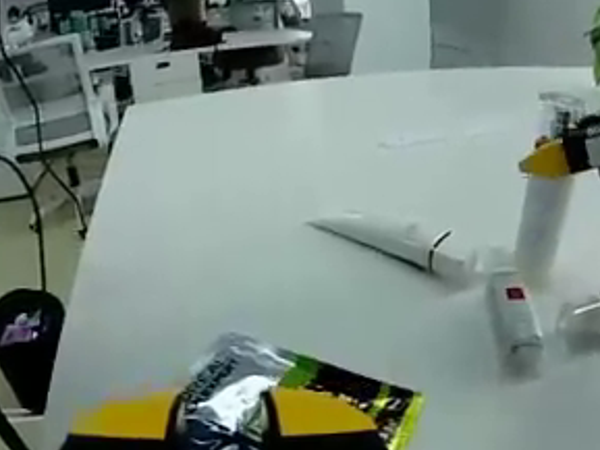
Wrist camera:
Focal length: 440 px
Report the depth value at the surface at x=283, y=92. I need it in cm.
109.1
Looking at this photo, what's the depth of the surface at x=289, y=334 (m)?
0.335
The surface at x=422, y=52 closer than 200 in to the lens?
Yes.
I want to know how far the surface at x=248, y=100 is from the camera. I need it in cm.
103.1
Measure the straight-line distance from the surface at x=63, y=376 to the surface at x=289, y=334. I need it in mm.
179
